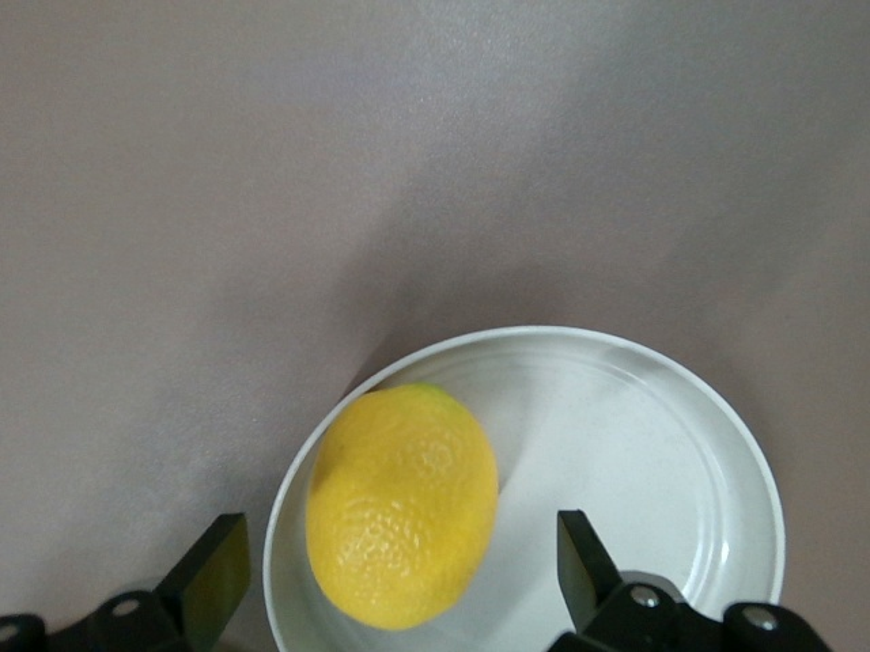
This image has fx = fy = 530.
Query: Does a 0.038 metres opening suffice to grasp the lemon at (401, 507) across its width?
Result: No.
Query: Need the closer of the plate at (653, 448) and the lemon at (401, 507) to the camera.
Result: The lemon.
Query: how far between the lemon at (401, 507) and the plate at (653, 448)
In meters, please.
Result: 0.113 metres.
